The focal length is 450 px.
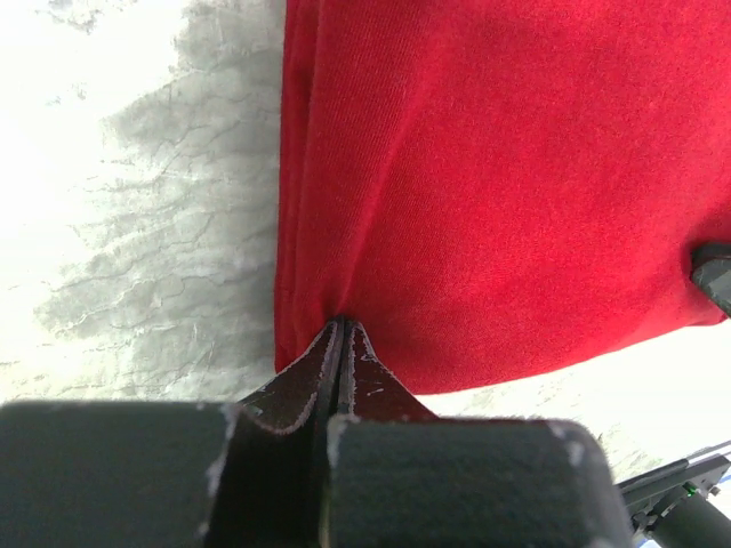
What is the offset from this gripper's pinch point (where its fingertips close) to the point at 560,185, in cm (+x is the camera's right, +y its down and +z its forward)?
(7.2, -4.9, 0.1)

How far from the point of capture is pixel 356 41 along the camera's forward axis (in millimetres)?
103

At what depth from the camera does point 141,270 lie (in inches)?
4.72

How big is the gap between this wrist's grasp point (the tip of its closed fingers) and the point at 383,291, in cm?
1.9

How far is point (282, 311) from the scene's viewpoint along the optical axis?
138mm

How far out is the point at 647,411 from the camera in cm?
32.4

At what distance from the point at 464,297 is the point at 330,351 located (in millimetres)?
60

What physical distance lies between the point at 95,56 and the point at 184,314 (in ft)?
0.23

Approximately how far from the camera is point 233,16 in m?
0.10

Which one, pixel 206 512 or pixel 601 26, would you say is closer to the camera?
pixel 206 512

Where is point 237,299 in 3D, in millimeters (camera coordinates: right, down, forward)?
(-39, 7, 137)

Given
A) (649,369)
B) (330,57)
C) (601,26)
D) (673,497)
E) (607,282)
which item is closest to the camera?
(330,57)

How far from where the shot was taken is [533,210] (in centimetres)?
15.0

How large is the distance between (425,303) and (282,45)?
8.6cm

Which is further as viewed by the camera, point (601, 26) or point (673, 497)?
point (673, 497)

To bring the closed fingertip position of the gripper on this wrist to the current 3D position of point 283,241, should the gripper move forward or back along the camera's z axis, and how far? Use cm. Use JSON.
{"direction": "back", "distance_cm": 1.9}

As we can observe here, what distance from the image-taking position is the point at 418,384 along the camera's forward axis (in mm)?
163

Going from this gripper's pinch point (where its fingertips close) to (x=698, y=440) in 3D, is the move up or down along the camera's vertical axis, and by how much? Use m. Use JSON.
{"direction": "down", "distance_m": 0.135}

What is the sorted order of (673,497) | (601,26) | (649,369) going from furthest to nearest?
(673,497) → (649,369) → (601,26)

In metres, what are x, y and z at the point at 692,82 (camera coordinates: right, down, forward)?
(0.111, -0.065, 0.149)

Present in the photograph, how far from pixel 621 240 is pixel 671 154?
34 millimetres

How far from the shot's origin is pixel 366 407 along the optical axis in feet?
0.26

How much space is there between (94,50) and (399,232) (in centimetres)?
8.6

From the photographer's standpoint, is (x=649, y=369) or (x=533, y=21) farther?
(x=649, y=369)

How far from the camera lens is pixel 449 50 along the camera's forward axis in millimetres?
115

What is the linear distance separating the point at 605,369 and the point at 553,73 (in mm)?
197

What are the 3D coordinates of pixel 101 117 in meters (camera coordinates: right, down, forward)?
(-0.059, -0.036, 0.100)
